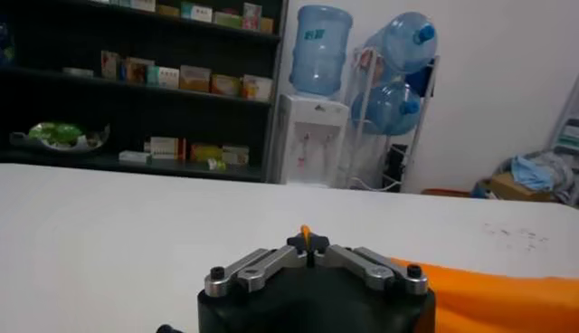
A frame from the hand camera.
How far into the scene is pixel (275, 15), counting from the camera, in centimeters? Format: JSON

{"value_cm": 154.9}

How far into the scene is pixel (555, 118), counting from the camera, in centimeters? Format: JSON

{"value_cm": 211.5}

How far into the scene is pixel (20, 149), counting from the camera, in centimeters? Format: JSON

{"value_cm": 136.8}

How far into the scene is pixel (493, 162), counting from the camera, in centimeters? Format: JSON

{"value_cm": 214.3}

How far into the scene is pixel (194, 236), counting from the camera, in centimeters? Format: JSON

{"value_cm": 36.9}

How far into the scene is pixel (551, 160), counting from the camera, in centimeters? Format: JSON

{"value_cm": 204.0}

